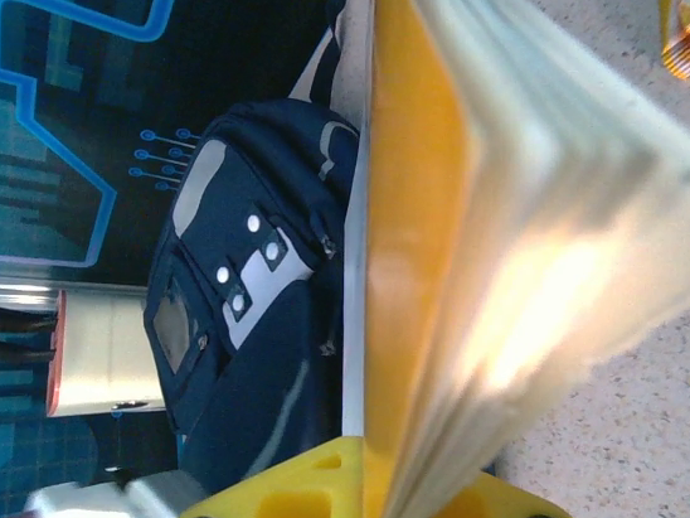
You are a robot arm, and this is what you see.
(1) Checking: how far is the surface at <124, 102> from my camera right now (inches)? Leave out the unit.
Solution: 23.1
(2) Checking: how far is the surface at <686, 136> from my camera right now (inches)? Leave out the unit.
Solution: 8.5
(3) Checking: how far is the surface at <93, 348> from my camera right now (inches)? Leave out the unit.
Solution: 21.5
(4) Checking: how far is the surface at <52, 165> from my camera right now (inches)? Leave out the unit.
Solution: 25.5
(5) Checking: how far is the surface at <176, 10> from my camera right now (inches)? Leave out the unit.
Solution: 20.0
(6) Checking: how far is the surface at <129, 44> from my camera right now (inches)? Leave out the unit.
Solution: 20.8
